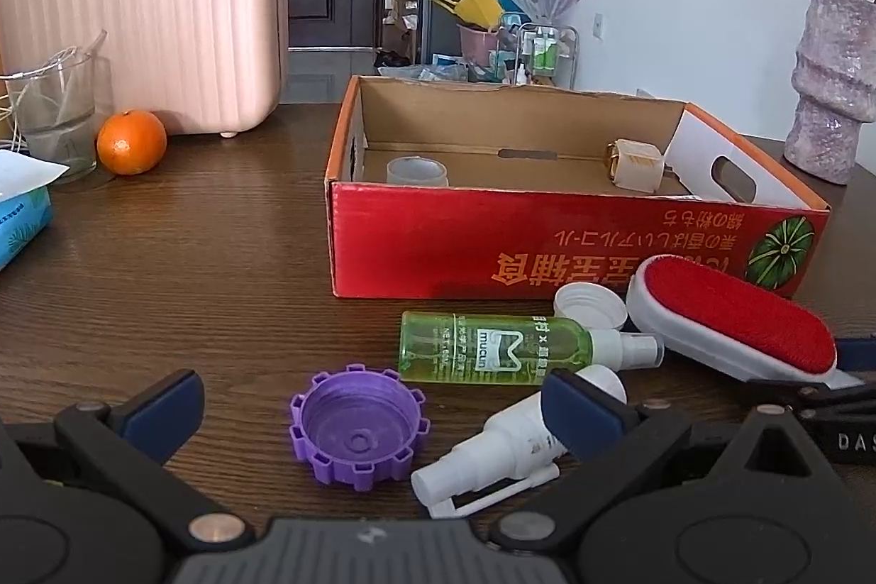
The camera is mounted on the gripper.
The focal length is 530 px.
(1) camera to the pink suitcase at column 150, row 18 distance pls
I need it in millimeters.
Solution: 430 millimeters
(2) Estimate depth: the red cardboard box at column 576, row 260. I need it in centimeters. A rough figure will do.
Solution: 28 centimeters
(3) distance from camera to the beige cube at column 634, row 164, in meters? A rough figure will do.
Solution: 0.41 meters
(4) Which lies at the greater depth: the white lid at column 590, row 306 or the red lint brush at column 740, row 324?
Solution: The white lid
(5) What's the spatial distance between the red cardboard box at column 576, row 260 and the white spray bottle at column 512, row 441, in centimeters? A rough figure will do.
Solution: 13 centimeters
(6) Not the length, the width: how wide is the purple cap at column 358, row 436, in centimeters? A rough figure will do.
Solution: 5 centimeters
